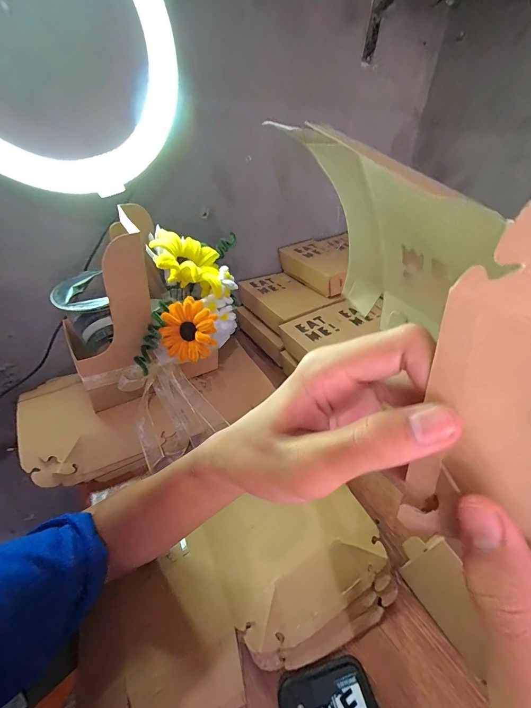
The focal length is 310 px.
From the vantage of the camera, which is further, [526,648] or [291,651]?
[291,651]

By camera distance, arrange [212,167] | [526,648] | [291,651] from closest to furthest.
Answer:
[526,648], [291,651], [212,167]

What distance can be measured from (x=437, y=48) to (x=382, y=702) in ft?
3.332

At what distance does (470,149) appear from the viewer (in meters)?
0.647

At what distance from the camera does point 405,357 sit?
11.3 centimetres

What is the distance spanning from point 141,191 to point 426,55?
648mm

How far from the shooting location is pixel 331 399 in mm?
130

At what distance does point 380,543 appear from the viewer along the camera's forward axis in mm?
318

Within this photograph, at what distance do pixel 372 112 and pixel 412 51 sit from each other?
122 millimetres

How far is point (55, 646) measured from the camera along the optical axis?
24.3cm

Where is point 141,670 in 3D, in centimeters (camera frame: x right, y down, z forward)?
(-10.2, 25.9, 25.3)

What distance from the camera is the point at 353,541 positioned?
1.028 ft

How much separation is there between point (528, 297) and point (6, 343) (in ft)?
1.800

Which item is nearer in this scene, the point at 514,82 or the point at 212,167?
the point at 212,167

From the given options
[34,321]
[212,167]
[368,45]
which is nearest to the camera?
[34,321]

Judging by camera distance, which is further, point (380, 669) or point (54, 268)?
point (54, 268)

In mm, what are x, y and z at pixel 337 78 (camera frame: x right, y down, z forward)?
(127, -487, 546)

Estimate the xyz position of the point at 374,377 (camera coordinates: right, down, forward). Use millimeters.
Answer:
(43, 9, 122)

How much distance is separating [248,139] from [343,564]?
60.1 cm

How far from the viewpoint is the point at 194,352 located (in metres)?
0.371

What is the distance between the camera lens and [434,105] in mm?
667

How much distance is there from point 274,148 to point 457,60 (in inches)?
16.79

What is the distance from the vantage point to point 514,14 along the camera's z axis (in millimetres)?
504
